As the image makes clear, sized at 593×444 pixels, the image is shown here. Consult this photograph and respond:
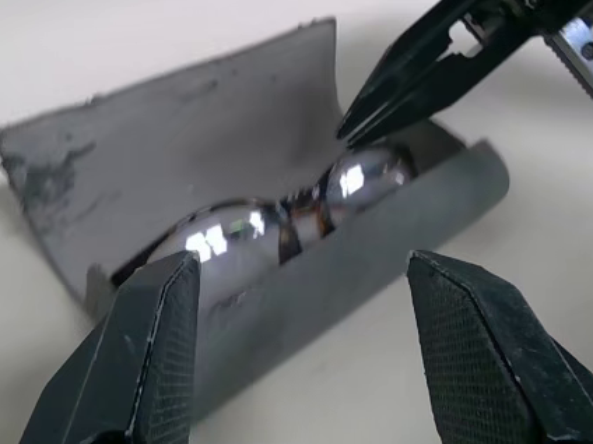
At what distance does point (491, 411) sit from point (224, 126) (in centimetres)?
16.5

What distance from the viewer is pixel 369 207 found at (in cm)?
18.2

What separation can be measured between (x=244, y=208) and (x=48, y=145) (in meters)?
0.068

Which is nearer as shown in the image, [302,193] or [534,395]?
[534,395]

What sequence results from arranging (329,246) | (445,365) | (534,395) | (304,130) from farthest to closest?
(304,130) → (329,246) → (445,365) → (534,395)

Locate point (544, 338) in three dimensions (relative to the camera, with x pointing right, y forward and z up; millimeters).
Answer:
(32, 73, -15)

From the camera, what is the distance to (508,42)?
19.8 cm

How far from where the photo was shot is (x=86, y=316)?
167mm

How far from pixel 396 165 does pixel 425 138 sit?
3.0 centimetres

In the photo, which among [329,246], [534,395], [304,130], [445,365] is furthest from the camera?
[304,130]

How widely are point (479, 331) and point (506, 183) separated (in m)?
0.152

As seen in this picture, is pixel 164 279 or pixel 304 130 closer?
pixel 164 279

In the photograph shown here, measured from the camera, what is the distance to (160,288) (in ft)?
0.258

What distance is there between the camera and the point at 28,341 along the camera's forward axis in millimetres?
159

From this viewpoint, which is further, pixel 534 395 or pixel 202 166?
pixel 202 166

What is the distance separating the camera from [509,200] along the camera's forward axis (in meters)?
0.229

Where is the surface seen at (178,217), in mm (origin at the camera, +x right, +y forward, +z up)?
(-43, 197, 2)

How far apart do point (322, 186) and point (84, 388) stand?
0.142m

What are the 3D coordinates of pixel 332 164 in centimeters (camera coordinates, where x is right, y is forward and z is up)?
(1.3, 21.1, 2.2)

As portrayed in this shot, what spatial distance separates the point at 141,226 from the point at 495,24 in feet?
0.472

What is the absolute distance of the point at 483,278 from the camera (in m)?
0.086

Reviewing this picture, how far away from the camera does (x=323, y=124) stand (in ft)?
0.780

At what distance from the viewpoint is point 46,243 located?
0.590 feet
